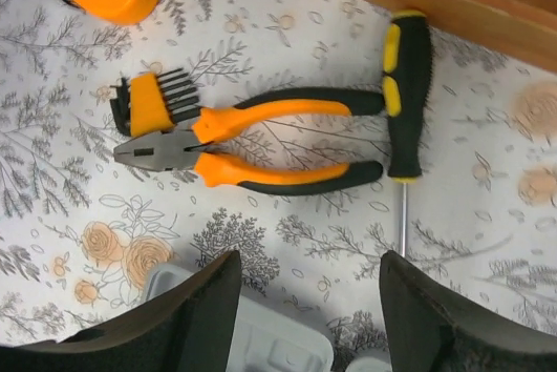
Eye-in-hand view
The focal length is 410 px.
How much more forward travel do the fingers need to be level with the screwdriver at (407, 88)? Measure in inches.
3.6 in
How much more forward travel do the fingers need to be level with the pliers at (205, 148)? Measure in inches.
4.1 in
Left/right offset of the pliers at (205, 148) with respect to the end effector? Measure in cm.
left 6.3 cm
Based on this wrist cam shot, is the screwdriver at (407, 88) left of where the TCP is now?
no
